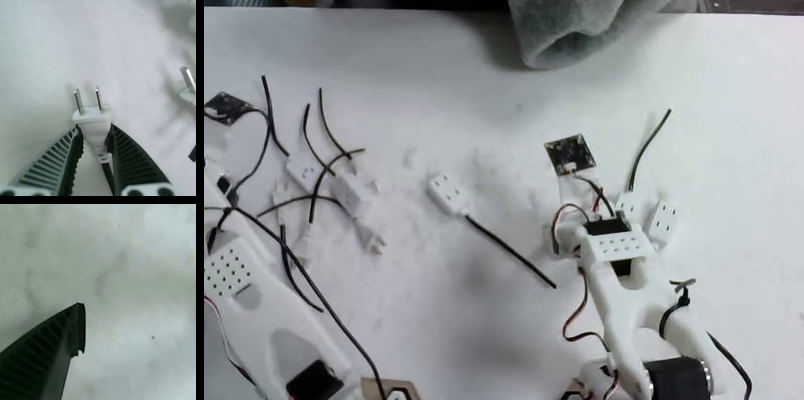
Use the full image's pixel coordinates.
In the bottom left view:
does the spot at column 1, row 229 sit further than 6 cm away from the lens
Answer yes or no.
Yes.
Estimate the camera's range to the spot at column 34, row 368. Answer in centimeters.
The spot at column 34, row 368 has a depth from the camera of 10 cm.
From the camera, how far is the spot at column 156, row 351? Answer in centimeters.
Relative to the camera, the spot at column 156, row 351 sits at a depth of 14 cm.
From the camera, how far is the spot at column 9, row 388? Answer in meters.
The depth of the spot at column 9, row 388 is 0.09 m.
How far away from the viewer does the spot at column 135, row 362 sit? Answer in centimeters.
Looking through the camera, the spot at column 135, row 362 is about 14 cm away.
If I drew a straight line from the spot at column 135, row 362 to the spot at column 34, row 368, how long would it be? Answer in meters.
The 3D distance between the spot at column 135, row 362 and the spot at column 34, row 368 comes to 0.06 m.
